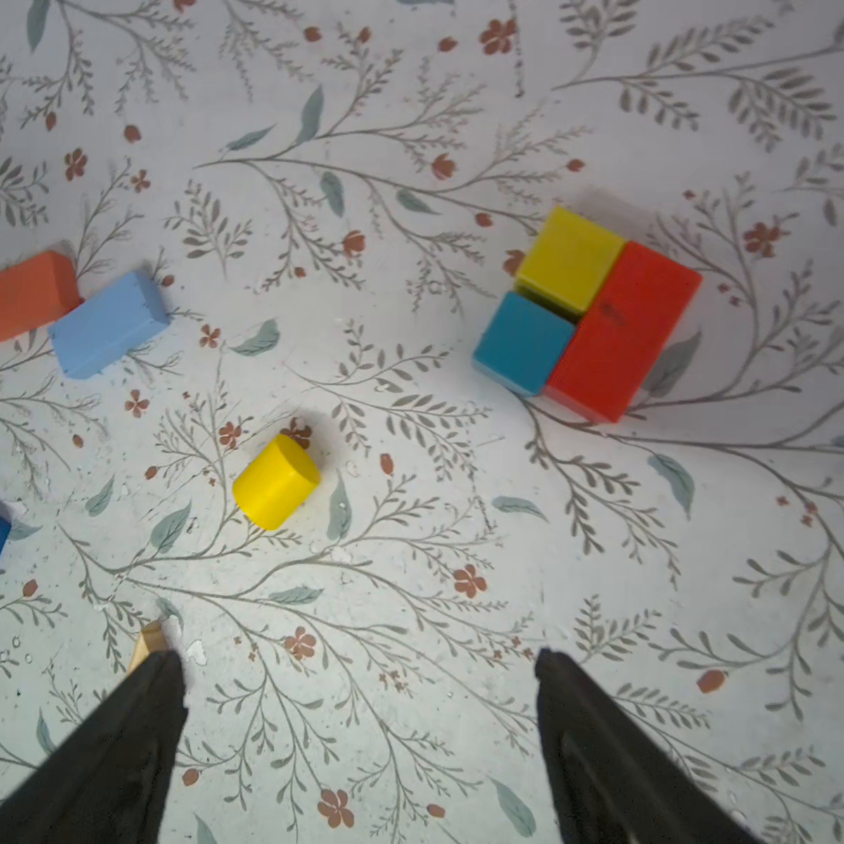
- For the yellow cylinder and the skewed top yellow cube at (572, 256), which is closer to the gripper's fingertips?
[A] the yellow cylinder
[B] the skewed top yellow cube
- A
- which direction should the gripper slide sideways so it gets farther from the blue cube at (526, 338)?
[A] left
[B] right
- A
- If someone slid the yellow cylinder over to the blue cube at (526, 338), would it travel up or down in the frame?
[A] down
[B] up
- B
